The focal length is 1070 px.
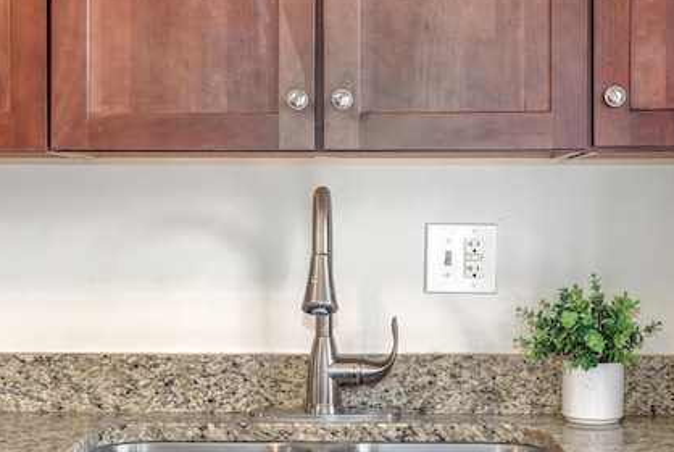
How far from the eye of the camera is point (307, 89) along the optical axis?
157 cm

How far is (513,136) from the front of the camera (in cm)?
157

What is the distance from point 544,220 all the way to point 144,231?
2.31 feet

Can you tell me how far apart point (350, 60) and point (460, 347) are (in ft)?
1.92

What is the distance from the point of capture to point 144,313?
6.20 feet

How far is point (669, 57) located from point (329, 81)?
496mm

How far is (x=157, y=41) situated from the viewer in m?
1.58

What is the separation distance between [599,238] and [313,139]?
0.59 metres

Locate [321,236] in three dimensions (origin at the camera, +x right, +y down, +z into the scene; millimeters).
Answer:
(-25, 17, 1766)

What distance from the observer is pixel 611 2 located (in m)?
1.56

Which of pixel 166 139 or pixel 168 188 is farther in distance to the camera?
pixel 168 188

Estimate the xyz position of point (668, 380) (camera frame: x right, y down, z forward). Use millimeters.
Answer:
(569, 264, 1840)

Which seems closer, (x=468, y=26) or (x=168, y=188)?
(x=468, y=26)

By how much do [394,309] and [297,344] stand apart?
0.18m

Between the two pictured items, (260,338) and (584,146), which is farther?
(260,338)

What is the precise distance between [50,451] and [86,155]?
469 mm

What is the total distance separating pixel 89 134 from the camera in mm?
1583

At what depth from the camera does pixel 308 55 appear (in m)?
1.57

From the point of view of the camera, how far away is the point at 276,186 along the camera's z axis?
189 cm

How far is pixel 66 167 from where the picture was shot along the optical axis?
190cm

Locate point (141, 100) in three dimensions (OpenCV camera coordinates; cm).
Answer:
(-29, -18, 158)
